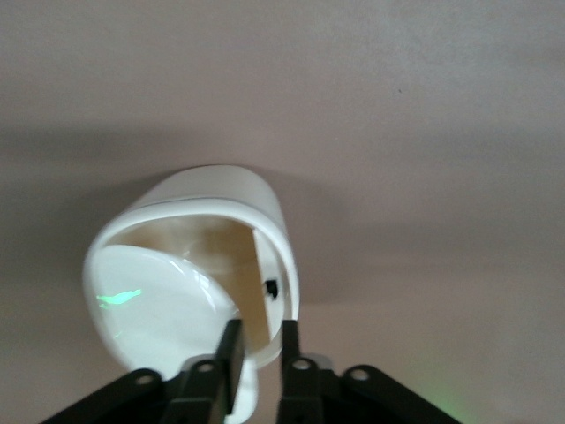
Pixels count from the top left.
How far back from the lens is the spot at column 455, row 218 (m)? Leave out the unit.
0.354
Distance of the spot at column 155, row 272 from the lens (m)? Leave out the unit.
0.197
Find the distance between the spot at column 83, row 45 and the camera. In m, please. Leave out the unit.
0.273
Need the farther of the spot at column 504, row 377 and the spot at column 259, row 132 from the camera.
spot at column 504, row 377
